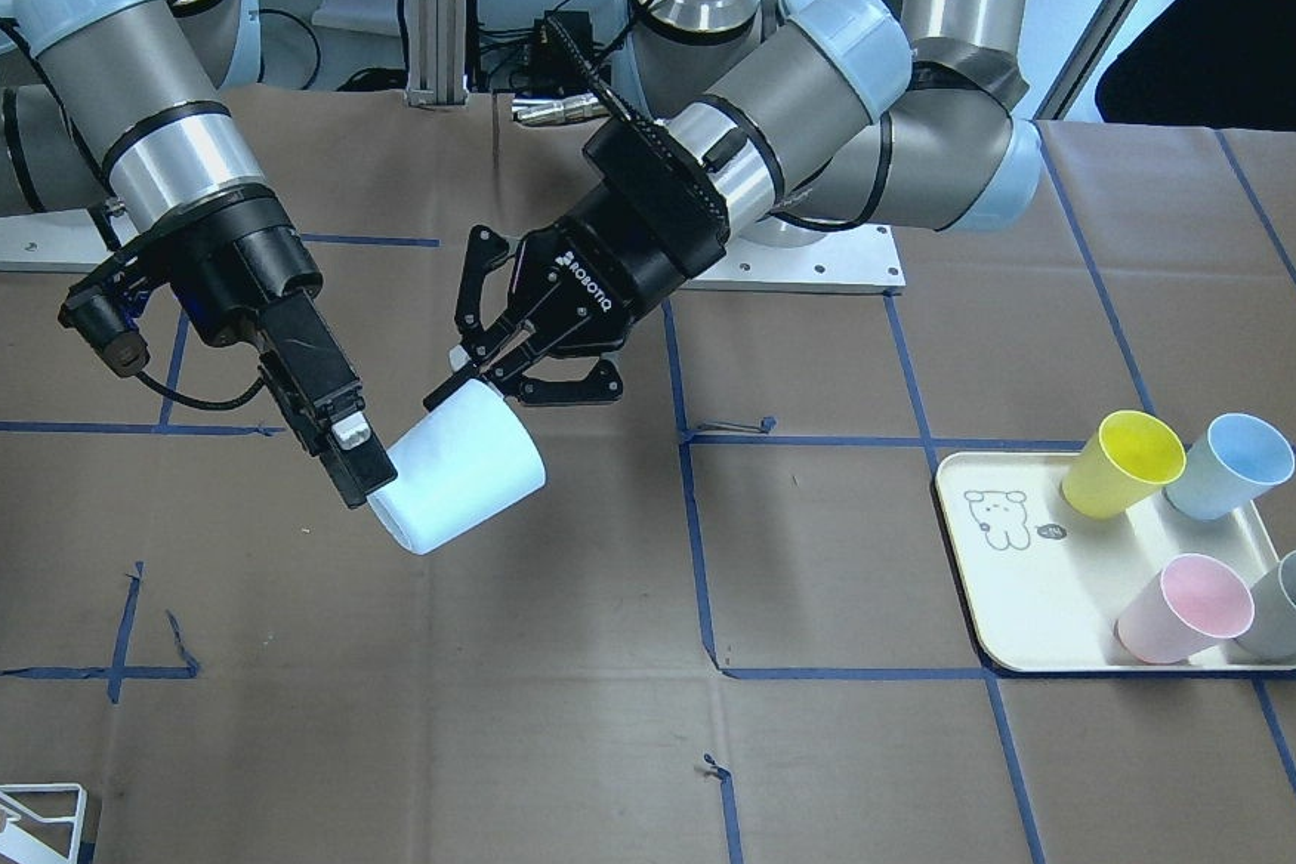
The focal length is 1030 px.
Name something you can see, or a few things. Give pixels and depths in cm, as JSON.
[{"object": "yellow plastic cup", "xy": [1135, 456], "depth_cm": 93.8}, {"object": "pink plastic cup", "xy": [1196, 605], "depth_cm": 87.6}]
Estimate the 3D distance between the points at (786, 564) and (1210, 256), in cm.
66.8
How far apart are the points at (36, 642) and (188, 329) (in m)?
0.345
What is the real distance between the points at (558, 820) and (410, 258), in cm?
60.0
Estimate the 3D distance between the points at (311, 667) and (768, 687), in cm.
38.2
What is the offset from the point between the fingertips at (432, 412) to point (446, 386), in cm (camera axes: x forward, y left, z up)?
-1.1, -0.8, 1.3
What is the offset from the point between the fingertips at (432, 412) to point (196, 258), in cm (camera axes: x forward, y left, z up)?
-6.0, 11.9, 7.4
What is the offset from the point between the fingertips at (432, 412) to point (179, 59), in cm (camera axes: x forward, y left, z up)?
-5.4, 12.9, 17.9
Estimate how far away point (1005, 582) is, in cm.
91.9
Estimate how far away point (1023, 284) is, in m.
1.099
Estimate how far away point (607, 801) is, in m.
0.809
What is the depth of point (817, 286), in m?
1.085
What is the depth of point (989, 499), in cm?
96.4
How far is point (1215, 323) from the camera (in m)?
1.092
